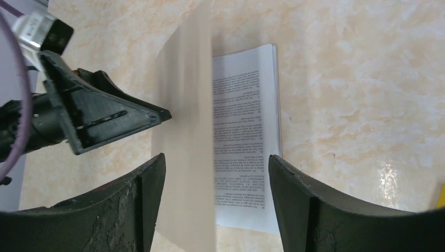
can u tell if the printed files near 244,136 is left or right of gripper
Going by the photo, right.
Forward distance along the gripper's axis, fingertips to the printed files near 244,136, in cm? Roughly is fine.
Around 16 centimeters to go.
